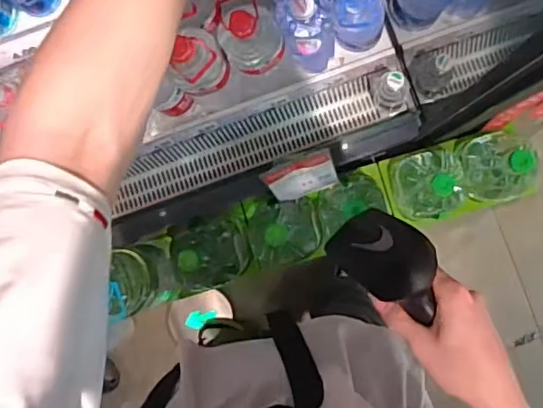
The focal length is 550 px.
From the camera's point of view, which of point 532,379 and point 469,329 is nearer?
point 469,329

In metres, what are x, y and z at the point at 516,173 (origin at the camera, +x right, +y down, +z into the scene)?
(0.514, -0.063, 1.111)

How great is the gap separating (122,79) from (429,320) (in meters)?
0.312

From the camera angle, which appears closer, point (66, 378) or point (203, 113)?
point (66, 378)

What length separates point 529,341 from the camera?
4.762 feet

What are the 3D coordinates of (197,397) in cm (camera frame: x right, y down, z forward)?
(-7.2, 19.5, 59.1)

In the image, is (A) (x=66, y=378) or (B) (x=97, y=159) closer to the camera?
(A) (x=66, y=378)

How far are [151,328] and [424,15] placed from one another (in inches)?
41.28

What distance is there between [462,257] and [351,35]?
0.765 metres

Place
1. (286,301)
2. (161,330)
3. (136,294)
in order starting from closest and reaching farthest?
(136,294)
(286,301)
(161,330)

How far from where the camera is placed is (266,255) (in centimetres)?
123.9

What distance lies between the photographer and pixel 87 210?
29.8cm

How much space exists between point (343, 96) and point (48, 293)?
40.51 inches

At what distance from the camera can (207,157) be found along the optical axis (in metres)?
1.255

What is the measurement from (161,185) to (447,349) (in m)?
0.889

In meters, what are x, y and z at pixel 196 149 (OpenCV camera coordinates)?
(-0.163, -0.123, 1.240)

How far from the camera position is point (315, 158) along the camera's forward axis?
1.101 metres

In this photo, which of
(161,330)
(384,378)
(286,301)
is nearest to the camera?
(384,378)

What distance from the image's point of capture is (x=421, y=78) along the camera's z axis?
3.516 ft

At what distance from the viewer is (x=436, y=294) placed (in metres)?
0.461

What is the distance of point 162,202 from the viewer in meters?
1.249

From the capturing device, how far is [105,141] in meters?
0.321

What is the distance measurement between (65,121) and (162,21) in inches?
3.28
